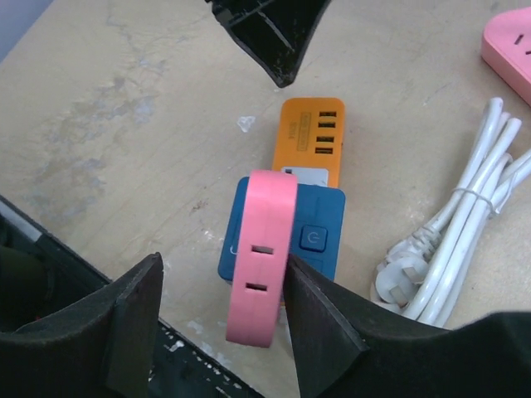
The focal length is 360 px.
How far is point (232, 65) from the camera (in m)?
0.352
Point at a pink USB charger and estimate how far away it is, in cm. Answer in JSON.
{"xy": [270, 196], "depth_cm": 11.9}
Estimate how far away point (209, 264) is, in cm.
28.7
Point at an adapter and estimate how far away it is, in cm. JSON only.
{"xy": [312, 119], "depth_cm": 27.6}
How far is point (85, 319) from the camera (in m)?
0.081
